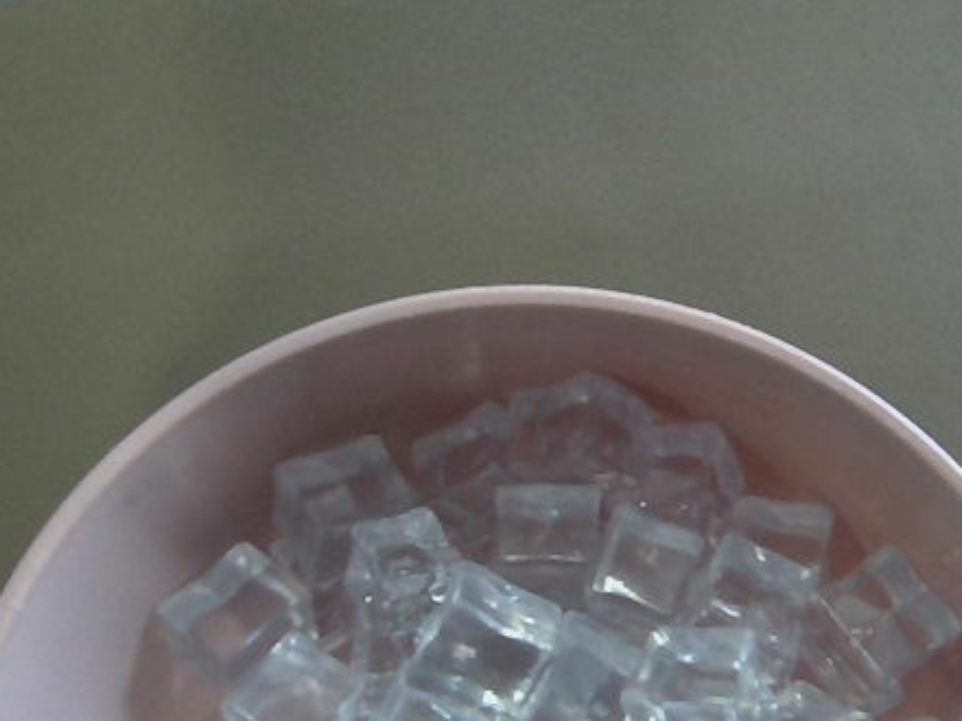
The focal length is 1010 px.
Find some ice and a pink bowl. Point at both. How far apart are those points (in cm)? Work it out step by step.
Ice: pixel (245, 601), depth ≈ 21.5 cm
Pink bowl: pixel (71, 704), depth ≈ 19.5 cm
Gap across the image ≈ 3.1 cm
Depth gap = 21.5 - 19.5 = 2.0 cm
Distance = sqrt(gap across the image^2 + depth gap^2) = sqrt(3.1^2 + 2.0^2) = 3.7 cm
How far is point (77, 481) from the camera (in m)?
0.27
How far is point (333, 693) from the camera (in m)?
0.21
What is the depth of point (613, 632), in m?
0.21
